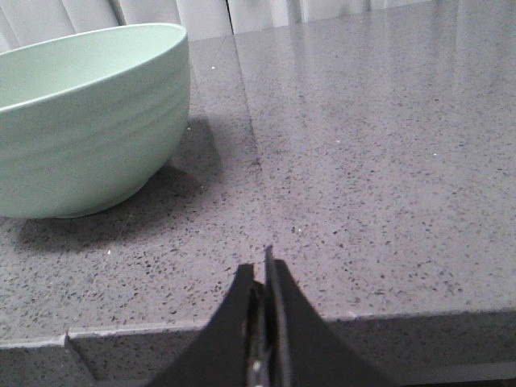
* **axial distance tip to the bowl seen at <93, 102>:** 4 in
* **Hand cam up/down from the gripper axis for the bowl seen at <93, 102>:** up
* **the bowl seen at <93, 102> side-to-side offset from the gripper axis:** 3 in left
